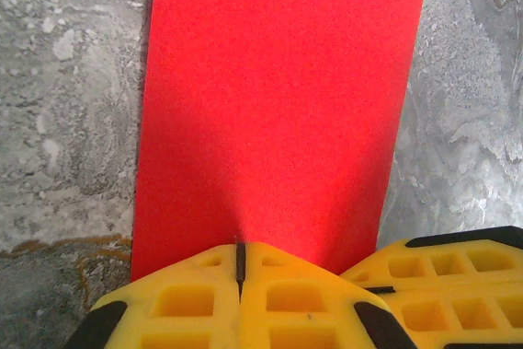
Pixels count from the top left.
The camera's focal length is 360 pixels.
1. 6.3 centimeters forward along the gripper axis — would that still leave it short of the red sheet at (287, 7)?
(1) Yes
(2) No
(2) No
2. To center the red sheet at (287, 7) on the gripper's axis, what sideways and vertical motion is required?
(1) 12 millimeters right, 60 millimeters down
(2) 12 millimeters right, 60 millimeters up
(2) 12 millimeters right, 60 millimeters up
